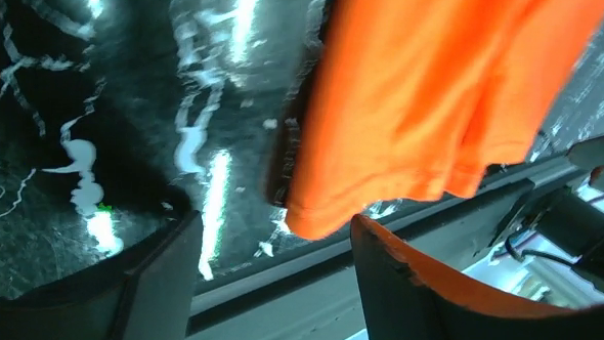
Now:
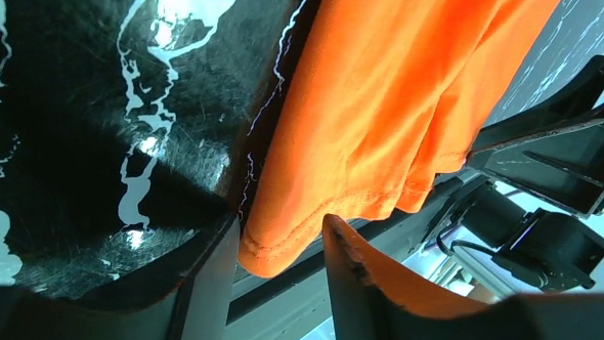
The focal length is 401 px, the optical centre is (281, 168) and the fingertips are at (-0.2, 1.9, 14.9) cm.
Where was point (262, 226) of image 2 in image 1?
[304, 189]
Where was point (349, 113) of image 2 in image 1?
[386, 83]
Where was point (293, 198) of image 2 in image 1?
[332, 165]
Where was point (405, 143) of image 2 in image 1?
[449, 122]
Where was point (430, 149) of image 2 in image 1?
[480, 130]
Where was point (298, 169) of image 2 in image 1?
[335, 135]
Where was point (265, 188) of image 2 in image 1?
[304, 153]
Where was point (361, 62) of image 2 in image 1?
[393, 34]
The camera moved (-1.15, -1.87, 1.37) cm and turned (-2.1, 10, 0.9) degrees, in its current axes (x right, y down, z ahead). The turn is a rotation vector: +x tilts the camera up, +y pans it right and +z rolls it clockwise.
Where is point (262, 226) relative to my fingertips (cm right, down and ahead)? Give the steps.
Match in image 1: (304, 189)
Lens distortion: small
With the camera's turn undone = (304, 189) rotated by (2.1, -10, -0.9) degrees = (234, 175)
Disparity in y = 175 - 226 = -51 px
Pixels from centre = 175 - 168 = 7 px
Depth = (focal length * move down - pixels from centre * move ahead) / disparity = (401 * (-1.87) - 7 * 1.37) / (-51) = (-749.87 - 9.59) / (-51) = -759.46 / (-51) = 14.9 cm
Right of the camera = (x - centre x) * depth / focal length = (262 - 281) * 14.9 / 401 = -0.7 cm
Down from the camera = (y - centre y) * depth / focal length = (226 - 168) * 14.9 / 401 = 2.2 cm
Offset = (right, down, depth) - fingertips = (-0.7, 2.2, 14.9) - (-0.2, 1.9, 14.9) = (-0.5, 0.3, 0.0) cm
If I closed now, would that point be between the fingertips? yes
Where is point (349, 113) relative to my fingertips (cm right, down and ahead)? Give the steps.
Match in image 1: (386, 83)
Lens distortion: small
With the camera's turn undone = (386, 83) rotated by (2.1, -10, -0.9) degrees = (313, 69)
Disparity in y = 69 - 113 = -44 px
Pixels from centre = 69 - 168 = -99 px
Depth = (focal length * move down - pixels from centre * move ahead) / disparity = (401 * (-1.87) - (-99) * 1.37) / (-44) = (-749.87 - (-135.63)) / (-44) = -614.24 / (-44) = 14.0 cm
Right of the camera = (x - centre x) * depth / focal length = (349 - 281) * 14.0 / 401 = 2.4 cm
Down from the camera = (y - centre y) * depth / focal length = (113 - 168) * 14.0 / 401 = -1.9 cm
Offset = (right, down, depth) - fingertips = (2.4, -1.9, 14.0) - (-0.2, 1.9, 14.9) = (2.6, -3.8, -0.9) cm
If I closed now, would that point be between the fingertips? no
